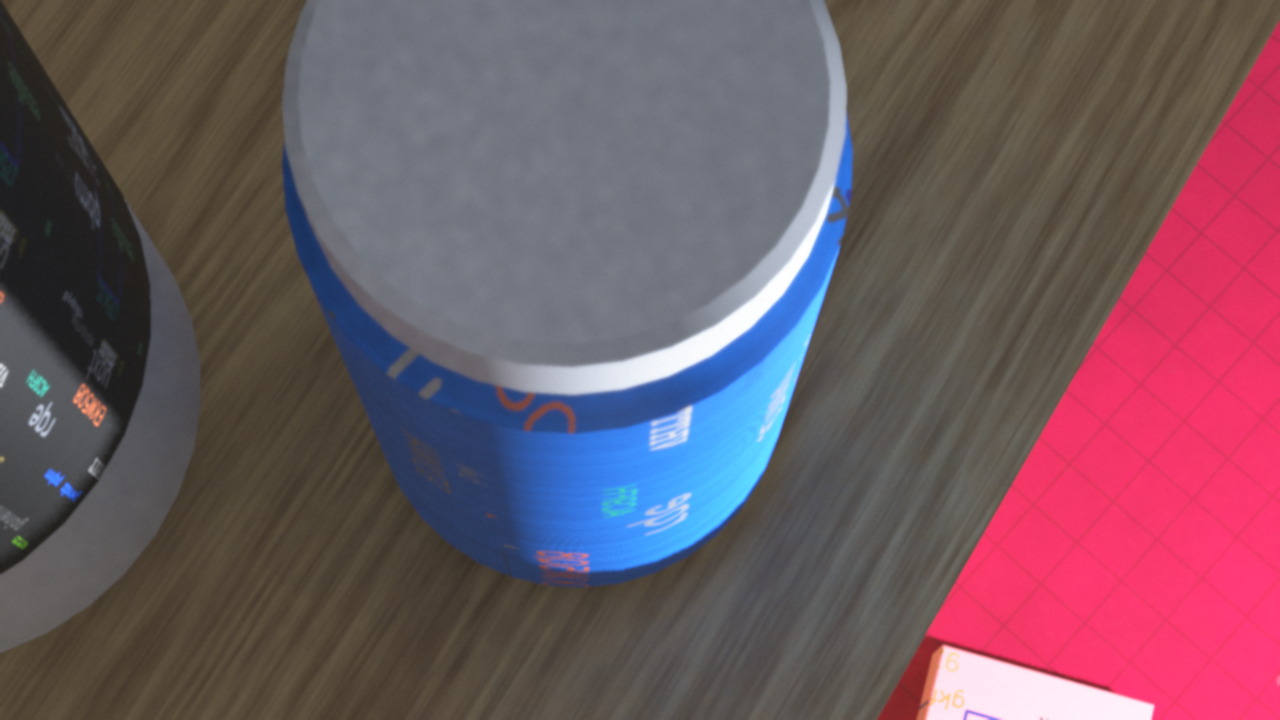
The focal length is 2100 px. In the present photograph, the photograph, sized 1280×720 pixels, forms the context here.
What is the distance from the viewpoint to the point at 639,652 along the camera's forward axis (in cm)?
33.8

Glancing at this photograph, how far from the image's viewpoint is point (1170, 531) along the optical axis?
35.82 inches

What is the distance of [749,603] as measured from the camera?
13.39 inches

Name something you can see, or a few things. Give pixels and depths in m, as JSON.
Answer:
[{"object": "jar", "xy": [569, 255], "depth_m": 0.222}]

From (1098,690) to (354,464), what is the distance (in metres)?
0.579

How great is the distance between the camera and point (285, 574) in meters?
0.340

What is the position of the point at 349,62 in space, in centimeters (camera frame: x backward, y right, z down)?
(-22.8, -3.1, -3.2)

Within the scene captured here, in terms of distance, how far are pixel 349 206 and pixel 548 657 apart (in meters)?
0.132

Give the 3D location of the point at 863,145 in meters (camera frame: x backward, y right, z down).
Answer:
(-0.362, 0.039, -0.037)

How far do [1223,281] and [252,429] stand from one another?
26.75 inches

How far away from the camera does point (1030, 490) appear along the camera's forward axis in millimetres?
914

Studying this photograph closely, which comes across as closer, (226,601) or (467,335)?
(467,335)

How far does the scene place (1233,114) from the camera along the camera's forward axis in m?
0.964

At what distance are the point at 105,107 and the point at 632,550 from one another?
0.127 metres

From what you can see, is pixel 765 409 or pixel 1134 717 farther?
pixel 1134 717

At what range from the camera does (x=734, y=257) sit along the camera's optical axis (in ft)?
0.730

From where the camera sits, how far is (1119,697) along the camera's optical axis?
0.860 m

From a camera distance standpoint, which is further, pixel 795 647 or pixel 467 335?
pixel 795 647
